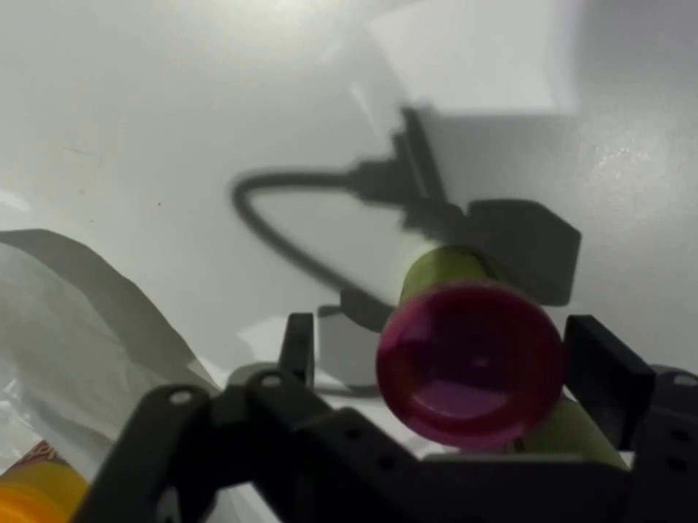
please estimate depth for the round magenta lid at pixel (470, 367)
Approximately 15.2 cm
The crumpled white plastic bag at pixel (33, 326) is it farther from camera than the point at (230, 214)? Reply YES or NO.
NO
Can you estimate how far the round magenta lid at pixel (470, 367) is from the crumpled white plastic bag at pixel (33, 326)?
Approximately 13.7 cm
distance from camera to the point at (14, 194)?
Approximately 20.5 cm
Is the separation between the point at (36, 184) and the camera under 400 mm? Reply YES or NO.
YES
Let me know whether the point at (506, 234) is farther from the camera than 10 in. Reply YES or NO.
NO
